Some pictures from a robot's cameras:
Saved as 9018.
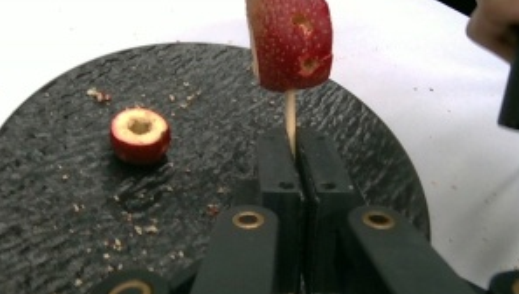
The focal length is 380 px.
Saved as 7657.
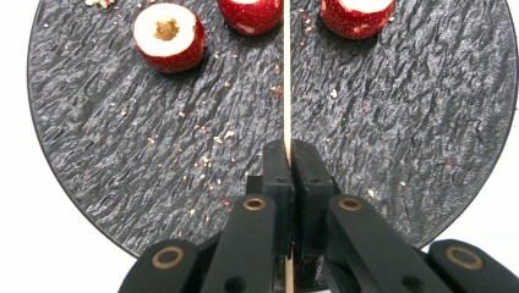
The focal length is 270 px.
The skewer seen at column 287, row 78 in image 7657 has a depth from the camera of 4.9 in.
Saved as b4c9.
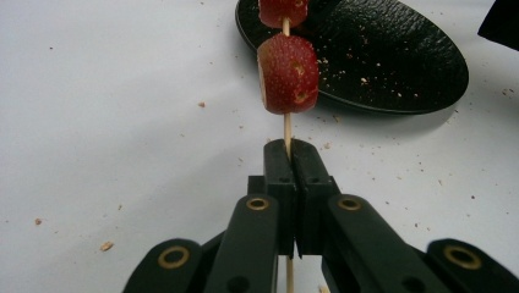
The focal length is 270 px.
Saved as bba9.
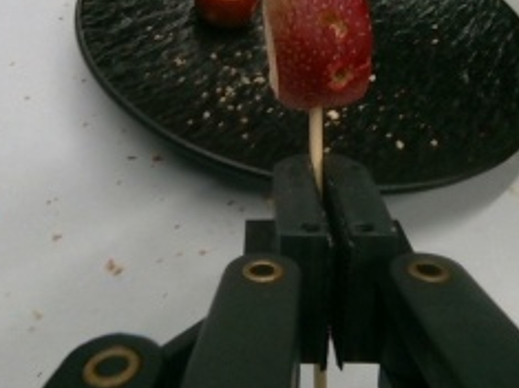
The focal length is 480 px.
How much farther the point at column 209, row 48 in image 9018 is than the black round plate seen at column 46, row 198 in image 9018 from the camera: 3.8 in.
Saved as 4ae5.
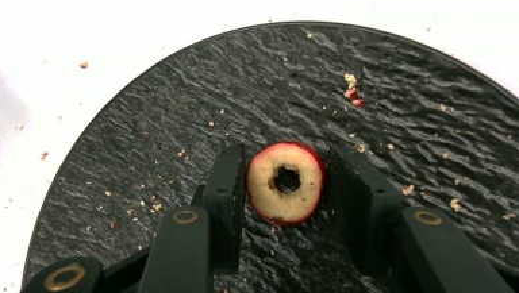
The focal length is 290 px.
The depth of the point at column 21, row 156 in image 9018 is 6.7 in.
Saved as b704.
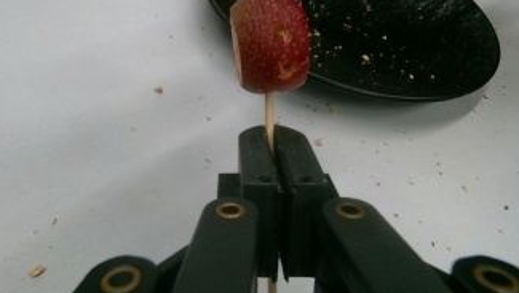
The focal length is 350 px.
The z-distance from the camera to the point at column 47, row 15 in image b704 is 7.9 in.
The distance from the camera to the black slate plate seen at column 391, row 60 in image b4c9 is 9.5 in.
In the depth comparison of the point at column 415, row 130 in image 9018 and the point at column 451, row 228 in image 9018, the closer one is the point at column 451, row 228 in image 9018.
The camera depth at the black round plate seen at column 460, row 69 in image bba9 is 8.5 in.
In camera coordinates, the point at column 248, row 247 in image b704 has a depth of 2.4 in.
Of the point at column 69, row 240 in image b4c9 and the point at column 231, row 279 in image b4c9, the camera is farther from the point at column 69, row 240 in image b4c9.
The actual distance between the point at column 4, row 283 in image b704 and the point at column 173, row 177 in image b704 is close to 2.9 in.
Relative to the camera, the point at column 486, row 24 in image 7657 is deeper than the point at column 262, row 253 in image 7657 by 2.4 in.
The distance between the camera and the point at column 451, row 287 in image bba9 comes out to 2.6 in.
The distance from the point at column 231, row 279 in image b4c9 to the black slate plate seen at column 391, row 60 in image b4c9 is 9.9 in.
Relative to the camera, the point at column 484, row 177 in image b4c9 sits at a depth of 7.3 in.
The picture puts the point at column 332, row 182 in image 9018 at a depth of 3.1 in.
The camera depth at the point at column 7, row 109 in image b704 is 6.2 in.
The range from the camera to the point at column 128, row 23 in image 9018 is 11.9 in.
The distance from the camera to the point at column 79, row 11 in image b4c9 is 8.9 in.
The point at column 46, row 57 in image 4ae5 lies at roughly 6.7 in from the camera.
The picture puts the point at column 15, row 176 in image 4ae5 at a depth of 6.4 in.
